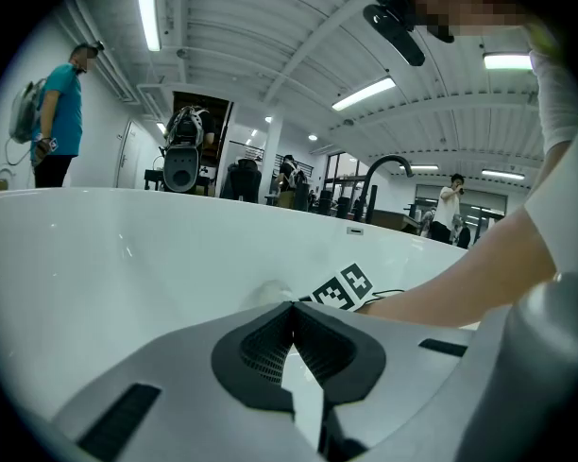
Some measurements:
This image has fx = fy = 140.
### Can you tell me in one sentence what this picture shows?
A wide-angle view from a gripper held low inside a white basin, with a person's arm reaching in on the right and several people standing around a large, brightly lit indoor space behind it.

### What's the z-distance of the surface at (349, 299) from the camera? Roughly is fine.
I'd say 0.19 m.

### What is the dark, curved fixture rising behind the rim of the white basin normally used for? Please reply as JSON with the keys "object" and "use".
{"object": "faucet", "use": "dispensing water into a sink or basin"}

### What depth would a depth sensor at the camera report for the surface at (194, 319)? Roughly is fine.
Roughly 0.30 m.

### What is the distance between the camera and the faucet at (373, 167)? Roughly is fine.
Around 0.51 m.

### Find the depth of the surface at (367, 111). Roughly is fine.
Looks like 2.19 m.

